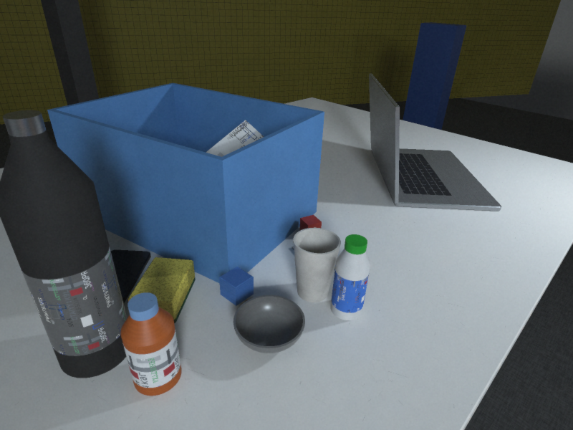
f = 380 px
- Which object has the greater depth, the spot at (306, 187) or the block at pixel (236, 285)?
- The spot at (306, 187)
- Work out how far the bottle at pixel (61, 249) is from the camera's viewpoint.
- Approx. 378 millimeters
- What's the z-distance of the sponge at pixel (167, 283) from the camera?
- Approx. 562 millimeters
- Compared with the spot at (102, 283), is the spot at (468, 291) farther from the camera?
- Yes
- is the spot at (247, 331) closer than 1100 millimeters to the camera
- Yes
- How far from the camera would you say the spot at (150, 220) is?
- Approx. 656 millimeters
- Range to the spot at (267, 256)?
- Approx. 692 millimeters
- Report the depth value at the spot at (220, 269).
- Approx. 607 millimeters
